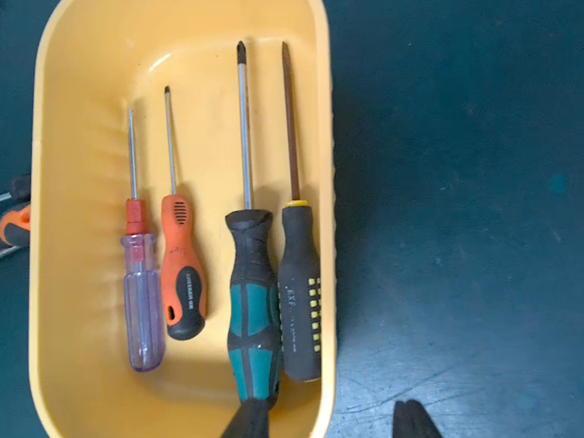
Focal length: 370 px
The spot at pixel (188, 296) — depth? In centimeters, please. About 23.2 centimeters.
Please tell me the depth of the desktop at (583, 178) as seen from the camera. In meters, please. About 0.202 meters.
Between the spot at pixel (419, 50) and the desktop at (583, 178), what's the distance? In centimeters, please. About 12.0 centimeters.
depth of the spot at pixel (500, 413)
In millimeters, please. About 206 millimeters.
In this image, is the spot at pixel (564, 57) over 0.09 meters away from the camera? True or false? True.
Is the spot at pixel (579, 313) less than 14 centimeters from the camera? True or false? False.
